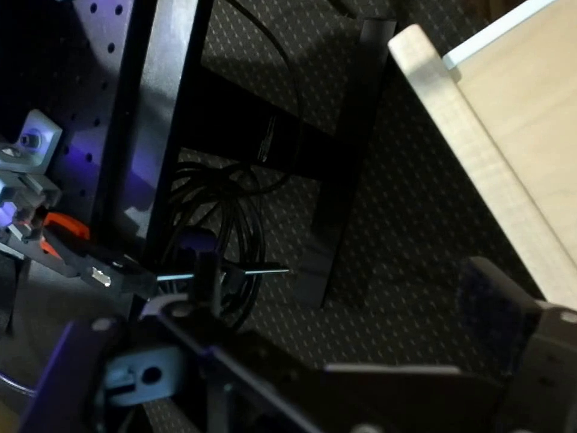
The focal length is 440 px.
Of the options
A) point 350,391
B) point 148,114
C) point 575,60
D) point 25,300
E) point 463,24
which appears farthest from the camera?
point 463,24

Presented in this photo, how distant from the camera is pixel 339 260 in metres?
0.992

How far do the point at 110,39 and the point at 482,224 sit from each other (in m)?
0.782

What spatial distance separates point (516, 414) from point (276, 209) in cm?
98.1

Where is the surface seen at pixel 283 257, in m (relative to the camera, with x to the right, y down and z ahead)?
(-0.012, 0.097, 1.043)

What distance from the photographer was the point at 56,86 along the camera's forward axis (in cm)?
30.8

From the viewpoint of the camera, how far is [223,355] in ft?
0.294

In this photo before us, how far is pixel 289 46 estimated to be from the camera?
1.056m

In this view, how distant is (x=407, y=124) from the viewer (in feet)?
3.073

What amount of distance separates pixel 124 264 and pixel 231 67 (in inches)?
38.07

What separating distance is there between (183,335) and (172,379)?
18 mm

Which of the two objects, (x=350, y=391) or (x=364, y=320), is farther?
(x=364, y=320)

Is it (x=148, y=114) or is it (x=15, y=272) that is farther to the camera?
(x=15, y=272)

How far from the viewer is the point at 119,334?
0.102 m

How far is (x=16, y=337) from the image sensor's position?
364 mm

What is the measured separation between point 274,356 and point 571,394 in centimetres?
5.5

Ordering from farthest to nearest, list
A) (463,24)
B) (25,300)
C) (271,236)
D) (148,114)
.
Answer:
(271,236), (463,24), (25,300), (148,114)

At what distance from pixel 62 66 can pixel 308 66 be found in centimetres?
79.3

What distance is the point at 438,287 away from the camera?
2.992ft

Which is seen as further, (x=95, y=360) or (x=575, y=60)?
(x=575, y=60)

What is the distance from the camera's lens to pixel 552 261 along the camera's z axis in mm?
235

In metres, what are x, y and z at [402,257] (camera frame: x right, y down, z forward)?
(0.239, 0.086, 0.940)

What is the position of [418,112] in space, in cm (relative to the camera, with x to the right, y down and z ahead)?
(26.6, -21.3, 92.6)
